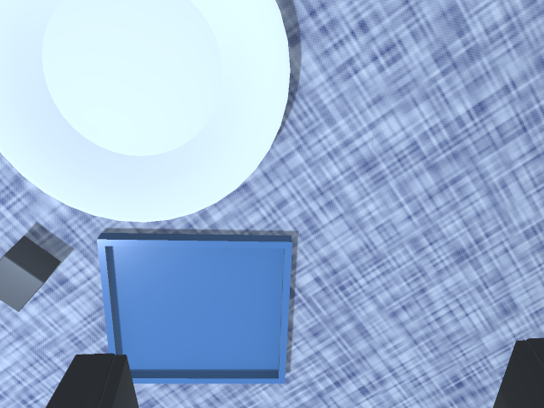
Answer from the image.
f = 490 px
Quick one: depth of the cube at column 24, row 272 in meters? About 0.341 m
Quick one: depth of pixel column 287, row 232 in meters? About 0.373 m
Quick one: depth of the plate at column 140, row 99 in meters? About 0.329 m
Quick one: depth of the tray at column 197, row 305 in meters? About 0.390 m
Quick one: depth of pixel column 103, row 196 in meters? About 0.341 m
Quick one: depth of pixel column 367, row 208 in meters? About 0.368 m
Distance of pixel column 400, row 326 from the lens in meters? About 0.408 m
